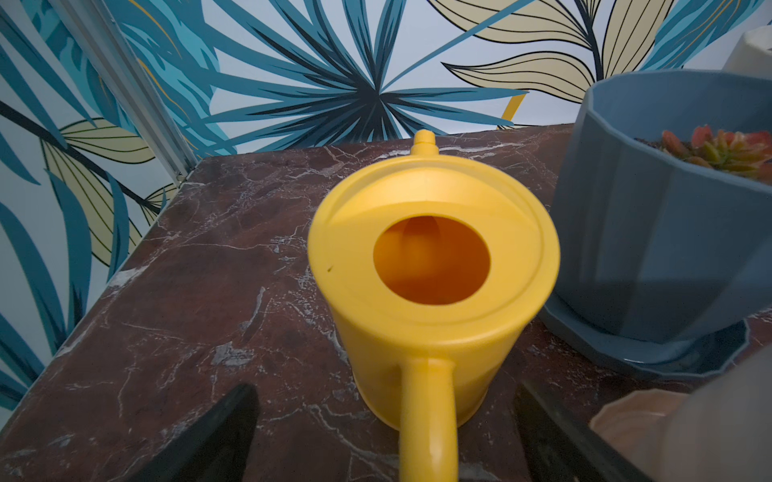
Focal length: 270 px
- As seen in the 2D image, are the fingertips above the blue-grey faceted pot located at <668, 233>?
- no
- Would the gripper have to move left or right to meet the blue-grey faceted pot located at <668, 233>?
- right
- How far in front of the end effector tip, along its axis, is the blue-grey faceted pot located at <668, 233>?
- roughly 46 mm
